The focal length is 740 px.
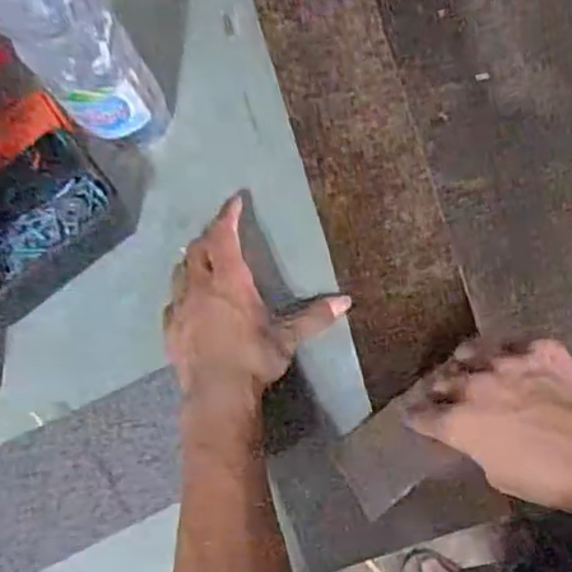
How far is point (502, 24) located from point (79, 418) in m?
1.280

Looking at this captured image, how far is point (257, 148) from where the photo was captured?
23.85 inches

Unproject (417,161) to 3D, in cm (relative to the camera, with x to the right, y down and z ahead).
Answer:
(10.2, -9.4, 57.9)

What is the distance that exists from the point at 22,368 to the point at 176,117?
23.0 cm

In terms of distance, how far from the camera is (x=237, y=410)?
0.445 m

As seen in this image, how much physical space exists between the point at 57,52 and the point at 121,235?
0.153 meters

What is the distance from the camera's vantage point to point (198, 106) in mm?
620

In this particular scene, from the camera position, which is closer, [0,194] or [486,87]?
[0,194]

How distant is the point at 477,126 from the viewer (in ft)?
4.969

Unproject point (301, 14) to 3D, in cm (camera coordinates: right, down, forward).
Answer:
(1.5, -21.2, 62.3)

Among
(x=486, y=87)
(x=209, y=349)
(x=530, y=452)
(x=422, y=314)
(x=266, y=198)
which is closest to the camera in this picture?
(x=530, y=452)

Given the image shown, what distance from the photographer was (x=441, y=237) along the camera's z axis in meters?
0.558

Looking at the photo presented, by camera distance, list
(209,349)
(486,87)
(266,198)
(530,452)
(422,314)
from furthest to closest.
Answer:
1. (486,87)
2. (266,198)
3. (422,314)
4. (209,349)
5. (530,452)

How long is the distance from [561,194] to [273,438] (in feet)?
3.704

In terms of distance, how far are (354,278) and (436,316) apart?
0.226 feet

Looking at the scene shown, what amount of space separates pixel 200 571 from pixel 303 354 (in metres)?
0.201

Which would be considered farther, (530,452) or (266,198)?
(266,198)

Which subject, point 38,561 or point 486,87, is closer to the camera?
point 38,561

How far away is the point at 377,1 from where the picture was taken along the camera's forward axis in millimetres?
629

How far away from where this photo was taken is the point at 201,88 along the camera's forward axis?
624 millimetres

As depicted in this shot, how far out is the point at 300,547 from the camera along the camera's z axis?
19.60 inches

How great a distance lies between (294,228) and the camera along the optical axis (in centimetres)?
59.1

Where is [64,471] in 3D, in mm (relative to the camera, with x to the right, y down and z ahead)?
(-165, 141, 555)
